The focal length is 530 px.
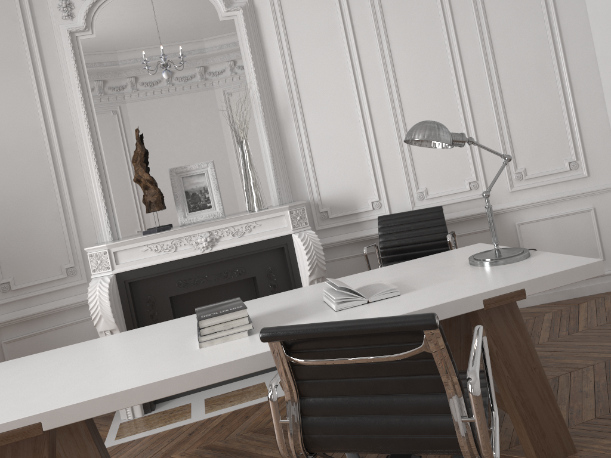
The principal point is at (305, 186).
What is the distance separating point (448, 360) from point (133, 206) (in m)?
3.02

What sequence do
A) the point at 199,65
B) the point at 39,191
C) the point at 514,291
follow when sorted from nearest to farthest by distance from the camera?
the point at 514,291 → the point at 39,191 → the point at 199,65

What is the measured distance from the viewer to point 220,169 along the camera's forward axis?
3974 mm

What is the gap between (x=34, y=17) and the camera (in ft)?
12.3

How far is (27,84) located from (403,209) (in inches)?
113

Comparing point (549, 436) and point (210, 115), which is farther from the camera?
point (210, 115)

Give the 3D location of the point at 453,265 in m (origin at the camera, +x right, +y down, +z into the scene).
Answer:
(0.71, 0.38, 2.52)

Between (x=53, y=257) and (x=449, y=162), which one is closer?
(x=53, y=257)

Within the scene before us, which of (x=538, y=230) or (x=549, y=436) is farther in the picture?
(x=538, y=230)

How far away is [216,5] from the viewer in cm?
400

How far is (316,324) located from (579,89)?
3.51m

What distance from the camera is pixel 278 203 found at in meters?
4.04

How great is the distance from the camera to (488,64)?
402cm

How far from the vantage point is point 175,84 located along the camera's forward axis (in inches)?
154

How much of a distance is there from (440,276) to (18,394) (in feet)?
5.64

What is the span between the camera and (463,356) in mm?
2359

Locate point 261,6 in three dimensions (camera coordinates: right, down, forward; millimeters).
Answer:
(-346, -1398, 4110)

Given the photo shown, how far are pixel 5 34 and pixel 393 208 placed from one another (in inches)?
120

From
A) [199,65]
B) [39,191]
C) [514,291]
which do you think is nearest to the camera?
[514,291]

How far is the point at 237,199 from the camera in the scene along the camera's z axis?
3992 mm

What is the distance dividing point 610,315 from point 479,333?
2.56 meters

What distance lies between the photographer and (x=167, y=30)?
12.9 ft

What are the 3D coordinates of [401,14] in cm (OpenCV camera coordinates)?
(74, -132, 405)
